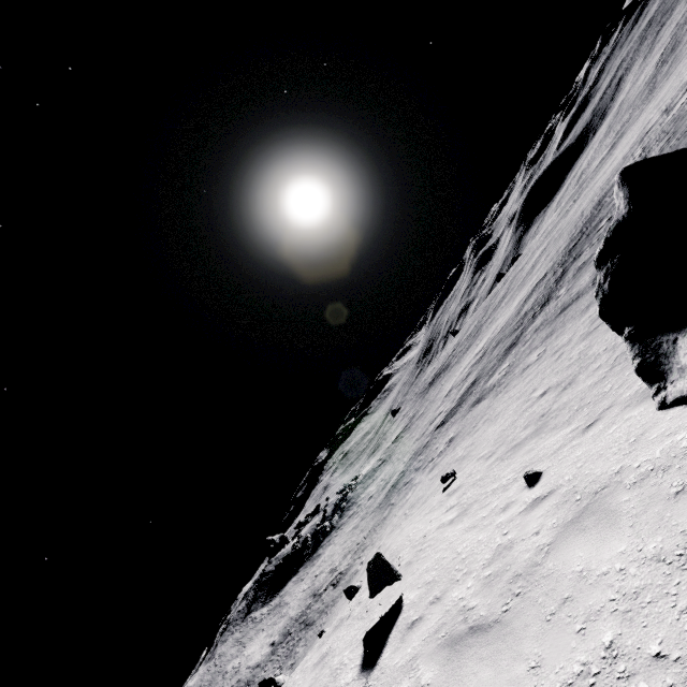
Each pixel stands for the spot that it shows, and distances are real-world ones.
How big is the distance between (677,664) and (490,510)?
14.5 ft

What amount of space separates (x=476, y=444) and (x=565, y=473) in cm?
759

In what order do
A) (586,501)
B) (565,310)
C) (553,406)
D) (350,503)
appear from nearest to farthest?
(586,501) → (553,406) → (565,310) → (350,503)

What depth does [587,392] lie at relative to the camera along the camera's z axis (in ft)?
24.4

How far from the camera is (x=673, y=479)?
119 inches

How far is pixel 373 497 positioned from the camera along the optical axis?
96.9 ft

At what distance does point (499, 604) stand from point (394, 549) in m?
6.33

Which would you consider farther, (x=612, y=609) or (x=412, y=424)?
(x=412, y=424)

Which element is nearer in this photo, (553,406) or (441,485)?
(553,406)

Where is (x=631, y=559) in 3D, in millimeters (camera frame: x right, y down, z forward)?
(2262, 1697, 2695)

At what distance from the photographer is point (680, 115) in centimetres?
1571

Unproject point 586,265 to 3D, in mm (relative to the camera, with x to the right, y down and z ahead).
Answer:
(10982, -3515, 15516)

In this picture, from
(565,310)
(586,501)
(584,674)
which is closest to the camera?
(584,674)

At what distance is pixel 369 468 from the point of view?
141 ft

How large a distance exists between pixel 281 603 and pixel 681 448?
35.9m

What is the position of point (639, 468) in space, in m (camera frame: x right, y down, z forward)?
(3.02, 1.28, 3.50)

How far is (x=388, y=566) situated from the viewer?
232 inches

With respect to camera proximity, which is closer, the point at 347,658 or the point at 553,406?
the point at 347,658

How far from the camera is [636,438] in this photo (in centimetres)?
411

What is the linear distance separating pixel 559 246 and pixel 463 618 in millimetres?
25853

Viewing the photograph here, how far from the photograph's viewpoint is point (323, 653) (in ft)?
23.9

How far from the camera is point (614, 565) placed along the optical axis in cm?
279

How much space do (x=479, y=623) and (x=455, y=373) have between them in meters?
30.2
